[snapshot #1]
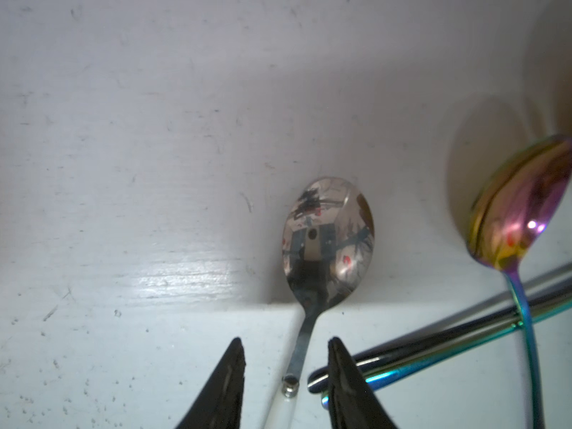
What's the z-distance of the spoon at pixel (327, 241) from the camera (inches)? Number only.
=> 3.7
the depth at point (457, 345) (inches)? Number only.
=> 4.7
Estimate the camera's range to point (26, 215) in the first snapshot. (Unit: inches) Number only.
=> 3.7
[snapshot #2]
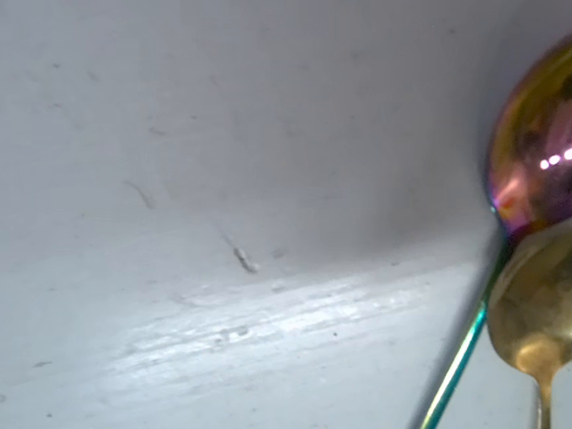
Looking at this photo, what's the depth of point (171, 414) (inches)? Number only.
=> 5.7
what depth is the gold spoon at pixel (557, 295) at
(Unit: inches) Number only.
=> 4.3
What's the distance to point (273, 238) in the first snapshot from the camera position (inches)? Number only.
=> 4.0
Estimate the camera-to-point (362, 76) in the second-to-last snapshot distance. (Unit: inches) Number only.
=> 3.4
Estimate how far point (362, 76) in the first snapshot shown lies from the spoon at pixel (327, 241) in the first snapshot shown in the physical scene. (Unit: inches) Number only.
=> 2.3
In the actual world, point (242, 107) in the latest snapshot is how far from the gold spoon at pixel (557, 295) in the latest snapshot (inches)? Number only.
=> 3.7
